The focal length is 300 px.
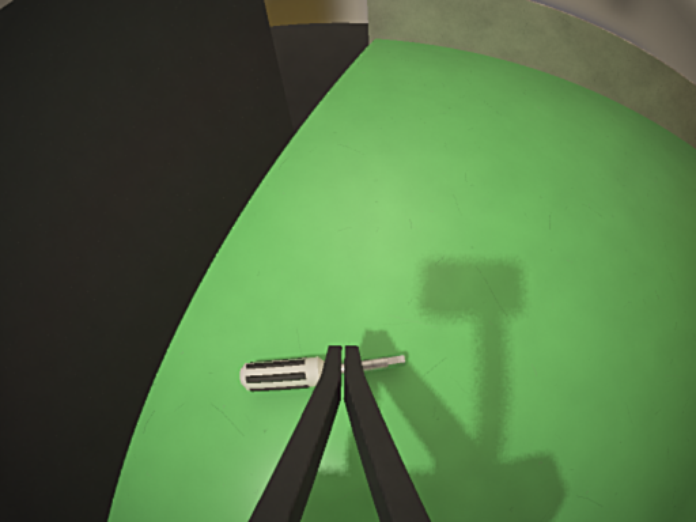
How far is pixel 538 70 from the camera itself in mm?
375

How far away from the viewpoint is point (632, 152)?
0.264m

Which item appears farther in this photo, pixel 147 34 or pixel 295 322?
pixel 147 34

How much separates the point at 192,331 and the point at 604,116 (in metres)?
0.584

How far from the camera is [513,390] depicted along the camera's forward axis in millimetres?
154

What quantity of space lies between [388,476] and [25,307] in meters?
0.394

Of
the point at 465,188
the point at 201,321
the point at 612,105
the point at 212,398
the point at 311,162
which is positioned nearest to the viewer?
the point at 212,398

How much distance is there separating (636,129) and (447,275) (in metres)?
0.469

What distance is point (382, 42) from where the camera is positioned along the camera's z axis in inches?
16.79

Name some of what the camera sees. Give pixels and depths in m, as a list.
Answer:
- screwdriver (301,371): 0.155 m

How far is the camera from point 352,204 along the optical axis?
0.234 metres

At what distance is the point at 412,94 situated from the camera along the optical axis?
0.320 meters

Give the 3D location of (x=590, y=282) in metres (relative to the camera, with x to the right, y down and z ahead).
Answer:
(0.190, 0.017, 0.183)

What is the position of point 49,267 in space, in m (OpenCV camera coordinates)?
(-0.344, 0.007, 0.226)

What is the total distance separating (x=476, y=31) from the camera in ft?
1.205

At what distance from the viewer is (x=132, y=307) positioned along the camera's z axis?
1.222 feet

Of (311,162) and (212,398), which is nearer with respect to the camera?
(212,398)

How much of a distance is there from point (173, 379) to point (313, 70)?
2.779 meters
